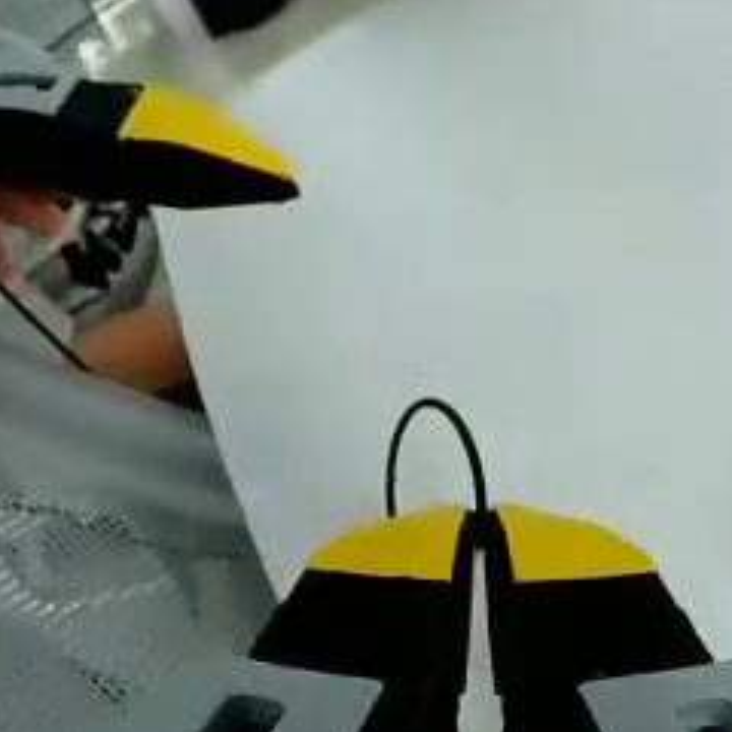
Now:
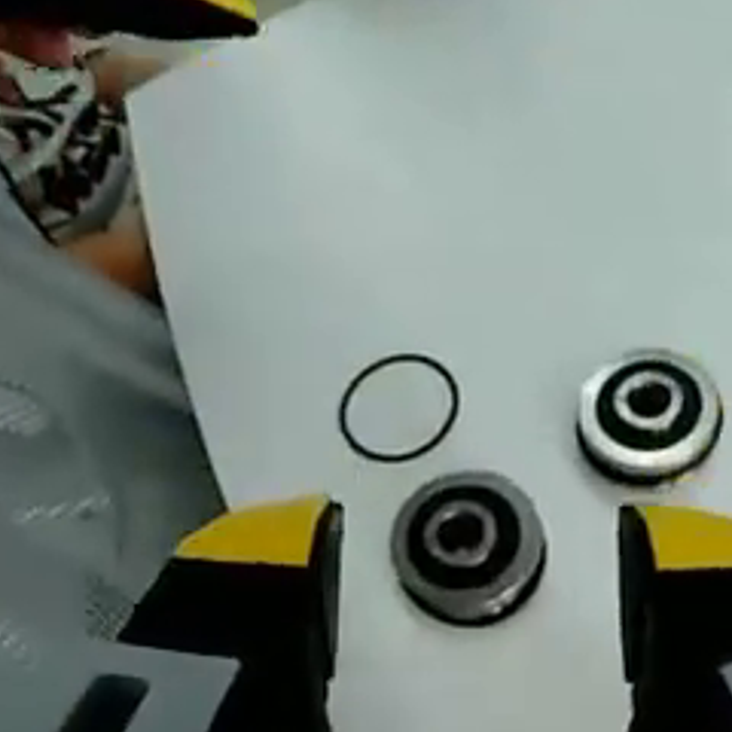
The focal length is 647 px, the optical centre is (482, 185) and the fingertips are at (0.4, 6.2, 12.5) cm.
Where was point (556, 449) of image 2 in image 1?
out of view
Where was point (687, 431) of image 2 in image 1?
out of view
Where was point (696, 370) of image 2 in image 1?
out of view
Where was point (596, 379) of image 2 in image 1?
out of view
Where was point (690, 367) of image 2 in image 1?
out of view
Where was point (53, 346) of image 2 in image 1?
[81, 487]
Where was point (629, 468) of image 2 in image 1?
out of view
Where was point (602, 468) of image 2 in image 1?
out of view
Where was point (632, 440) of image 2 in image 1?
out of view
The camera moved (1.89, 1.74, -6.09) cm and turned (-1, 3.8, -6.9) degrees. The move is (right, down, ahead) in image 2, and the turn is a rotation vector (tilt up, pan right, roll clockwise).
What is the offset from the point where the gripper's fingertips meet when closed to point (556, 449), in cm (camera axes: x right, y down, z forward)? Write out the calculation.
Same point in image 1: out of view, so can't triangulate
Depth by eye ≈ 19.0 cm
Right of the camera ≈ 2.3 cm
Down from the camera ≈ 8.3 cm
From the fingertips = (right, down, depth) - fingertips = (2.3, 8.3, 19.0) - (0.4, 6.2, 12.5) = (1.9, 2.1, 6.5) cm
If I closed now, would that point be between the fingertips? no
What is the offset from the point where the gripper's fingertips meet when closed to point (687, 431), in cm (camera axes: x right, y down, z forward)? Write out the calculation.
Same point in image 1: out of view, so can't triangulate
Depth by eye ≈ 16.6 cm
Right of the camera ≈ 5.8 cm
Down from the camera ≈ 6.9 cm
From the fingertips = (right, down, depth) - fingertips = (5.8, 6.9, 16.6) - (0.4, 6.2, 12.5) = (5.4, 0.7, 4.1) cm
If I closed now, would that point be between the fingertips? no
